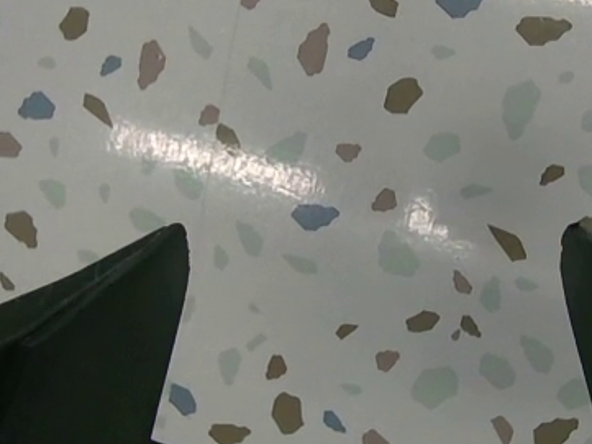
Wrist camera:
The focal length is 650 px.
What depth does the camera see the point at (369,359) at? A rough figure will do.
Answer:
Approximately 270 millimetres
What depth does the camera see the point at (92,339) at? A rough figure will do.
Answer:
Approximately 106 millimetres
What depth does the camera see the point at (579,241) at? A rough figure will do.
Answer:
Approximately 132 millimetres
